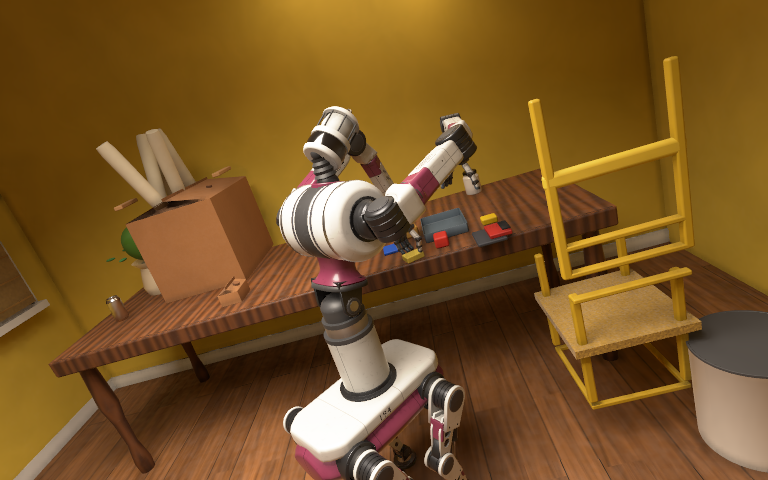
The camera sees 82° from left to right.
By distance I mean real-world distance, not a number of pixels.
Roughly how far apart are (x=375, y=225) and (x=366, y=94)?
1661 mm

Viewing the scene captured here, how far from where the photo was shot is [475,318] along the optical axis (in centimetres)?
268.5

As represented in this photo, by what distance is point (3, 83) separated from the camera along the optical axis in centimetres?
259.2

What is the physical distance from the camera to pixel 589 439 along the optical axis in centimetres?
166.9

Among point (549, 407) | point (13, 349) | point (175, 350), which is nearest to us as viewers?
point (549, 407)

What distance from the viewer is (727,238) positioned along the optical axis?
227.0 cm

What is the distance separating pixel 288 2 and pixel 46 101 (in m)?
1.566

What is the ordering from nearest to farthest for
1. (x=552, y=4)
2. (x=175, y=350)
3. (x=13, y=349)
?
1. (x=552, y=4)
2. (x=13, y=349)
3. (x=175, y=350)

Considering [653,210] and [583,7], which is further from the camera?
[653,210]

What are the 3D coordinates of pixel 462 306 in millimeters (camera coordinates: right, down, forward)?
(509, 431, 2864)

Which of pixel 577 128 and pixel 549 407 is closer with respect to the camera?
pixel 549 407

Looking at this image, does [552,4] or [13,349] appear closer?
[552,4]

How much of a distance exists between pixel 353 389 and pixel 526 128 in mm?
1925

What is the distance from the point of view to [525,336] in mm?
2372

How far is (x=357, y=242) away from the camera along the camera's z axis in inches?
48.02

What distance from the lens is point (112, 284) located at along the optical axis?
301.0 centimetres

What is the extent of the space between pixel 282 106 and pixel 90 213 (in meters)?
1.450

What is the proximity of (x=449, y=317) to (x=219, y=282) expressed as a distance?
4.547 ft

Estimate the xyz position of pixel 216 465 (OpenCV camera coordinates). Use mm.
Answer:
(-820, 1104, 2163)

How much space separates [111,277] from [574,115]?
3152 millimetres

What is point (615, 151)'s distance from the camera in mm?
2669

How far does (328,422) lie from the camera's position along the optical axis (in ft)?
4.409

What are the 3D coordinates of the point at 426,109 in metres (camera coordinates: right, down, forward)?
(0.251, -0.769, 2.605)
